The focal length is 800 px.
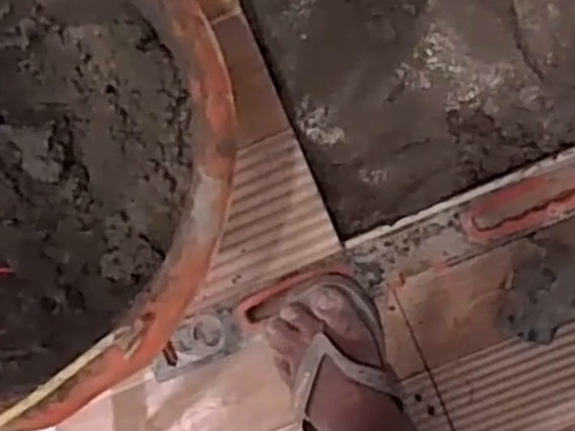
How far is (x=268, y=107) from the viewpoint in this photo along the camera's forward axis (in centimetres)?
60.9

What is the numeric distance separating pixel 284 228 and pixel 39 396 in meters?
0.242

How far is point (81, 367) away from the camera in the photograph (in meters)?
0.424

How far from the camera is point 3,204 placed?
0.622 metres

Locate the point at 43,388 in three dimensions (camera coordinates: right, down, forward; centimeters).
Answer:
(-12.6, 9.0, 42.3)

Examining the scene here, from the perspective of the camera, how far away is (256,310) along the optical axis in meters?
0.826

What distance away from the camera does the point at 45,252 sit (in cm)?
62.5

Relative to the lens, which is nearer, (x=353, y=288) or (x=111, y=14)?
(x=111, y=14)

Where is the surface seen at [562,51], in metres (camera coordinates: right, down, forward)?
(0.199, -0.119, 0.571)

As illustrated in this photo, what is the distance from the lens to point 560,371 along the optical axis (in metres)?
0.782

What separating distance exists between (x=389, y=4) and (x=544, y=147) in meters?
0.157

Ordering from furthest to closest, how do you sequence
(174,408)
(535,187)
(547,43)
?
(174,408) → (535,187) → (547,43)

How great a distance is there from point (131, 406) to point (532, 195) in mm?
473

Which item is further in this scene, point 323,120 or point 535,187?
point 535,187

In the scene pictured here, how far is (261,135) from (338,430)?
0.315 m

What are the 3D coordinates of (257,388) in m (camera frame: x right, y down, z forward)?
(-0.030, 0.179, 0.836)

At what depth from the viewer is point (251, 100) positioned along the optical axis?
610mm

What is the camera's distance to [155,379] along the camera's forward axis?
0.859 metres

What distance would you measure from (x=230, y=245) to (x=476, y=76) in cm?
22.3

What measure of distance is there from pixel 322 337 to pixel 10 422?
38.7cm

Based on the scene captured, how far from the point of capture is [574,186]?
0.758 metres

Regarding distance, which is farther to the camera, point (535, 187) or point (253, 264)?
point (535, 187)

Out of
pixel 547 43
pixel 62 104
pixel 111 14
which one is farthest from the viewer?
pixel 62 104
